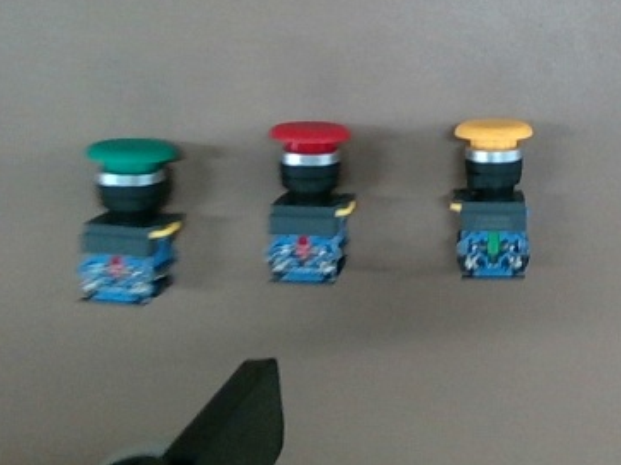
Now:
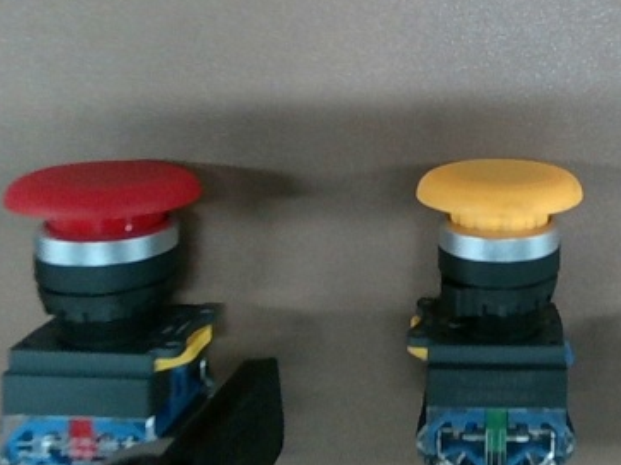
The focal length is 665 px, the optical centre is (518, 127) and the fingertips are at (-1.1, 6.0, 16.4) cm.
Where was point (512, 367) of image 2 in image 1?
[500, 212]
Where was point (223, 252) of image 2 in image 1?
[356, 167]
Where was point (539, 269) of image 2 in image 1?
[513, 166]
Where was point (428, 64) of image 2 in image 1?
[456, 72]
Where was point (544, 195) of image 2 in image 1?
[515, 131]
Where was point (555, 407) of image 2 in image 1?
[521, 231]
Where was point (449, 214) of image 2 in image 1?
[469, 141]
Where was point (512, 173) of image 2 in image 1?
[499, 123]
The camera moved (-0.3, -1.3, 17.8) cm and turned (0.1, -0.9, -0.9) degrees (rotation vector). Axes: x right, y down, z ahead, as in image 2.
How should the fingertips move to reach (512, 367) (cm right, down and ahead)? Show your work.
Same point in image 1: (500, 212)
Lens distortion: small
Without the rotation = (500, 212) rotated by (-0.1, 0.9, 0.9) degrees = (509, 213)
Shift in y = 213 − 367 = -154 px
Pixels from centre = 213 − 127 = 86 px
Depth = (focal length × move down − pixels from centre × move ahead) ÷ shift = (665 × (-1.3) − 86 × 17.8) ÷ (-154) = (-864.5 − 1530.8) ÷ (-154) = -2395.3 ÷ (-154) = 15.6 cm
Right of the camera = (x − centre x) × depth ÷ focal length = (512 − 518) × 15.6 ÷ 665 = -0.1 cm
Down from the camera = (y − centre y) × depth ÷ focal length = (367 − 127) × 15.6 ÷ 665 = 5.6 cm
From the fingertips = (right, down, depth) − fingertips = (-0.1, 5.6, 15.6) − (-1.1, 6.0, 16.4) = (1.0, -0.4, -0.8) cm
Is that point where the fingertips would close? yes
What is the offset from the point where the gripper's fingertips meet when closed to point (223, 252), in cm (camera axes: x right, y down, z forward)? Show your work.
Same point in image 1: (356, 167)
Lens distortion: small
Without the rotation = (356, 167) rotated by (-0.1, 0.9, 0.9) degrees = (366, 166)
Shift in x = 366 − 223 = 143 px
Pixels from centre = 366 − 518 = -152 px
Depth = (focal length × move right − pixels from centre × move ahead) ÷ shift = (665 × (-0.3) − (-152) × 17.8) ÷ 143 = (-199.5 − (-2705.6)) ÷ 143 = 2506.1 ÷ 143 = 17.5 cm
Right of the camera = (x − centre x) × depth ÷ focal length = (223 − 518) × 17.5 ÷ 665 = -7.8 cm
Down from the camera = (y − centre y) × depth ÷ focal length = (252 − 127) × 17.5 ÷ 665 = 3.3 cm
From the fingertips = (right, down, depth) − fingertips = (-7.8, 3.3, 17.5) − (-1.1, 6.0, 16.4) = (-6.7, -2.7, 1.1) cm
Is that point where the fingertips would close? no
